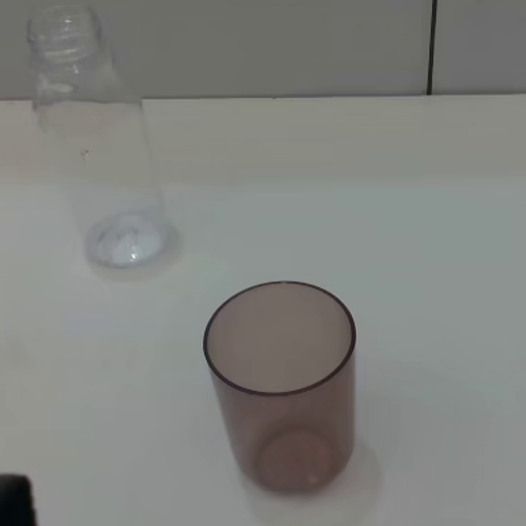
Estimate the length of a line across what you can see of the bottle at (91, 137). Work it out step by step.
True size ≈ 5.7 cm
Endpoints: (56, 150), (144, 118)
Apparent size = √((144 − 56)² + (150 − 118)²) = 94 px
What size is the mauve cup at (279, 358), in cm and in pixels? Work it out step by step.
True size ≈ 10.4 cm
Endpoints: (279, 282), (279, 490)
Apparent size = 490 − 282 = 208 px
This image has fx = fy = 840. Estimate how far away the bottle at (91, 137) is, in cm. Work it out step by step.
Depth = focal length × true size ÷ apparent size = 840 × 5.7 ÷ 94 = 50.9 cm
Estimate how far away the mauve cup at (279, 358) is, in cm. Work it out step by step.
Depth = focal length × true size ÷ apparent size = 840 × 10.4 ÷ 208 = 42.0 cm
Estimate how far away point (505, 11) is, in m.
0.669
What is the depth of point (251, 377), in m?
0.421
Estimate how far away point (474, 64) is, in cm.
70.6
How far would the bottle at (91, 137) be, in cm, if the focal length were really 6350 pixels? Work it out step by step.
Depth = focal length × true size ÷ apparent size = 6350 × 5.7 ÷ 94 = 385.1 cm
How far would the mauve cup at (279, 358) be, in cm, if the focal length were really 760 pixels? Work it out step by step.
Depth = focal length × true size ÷ apparent size = 760 × 10.4 ÷ 208 = 38.0 cm
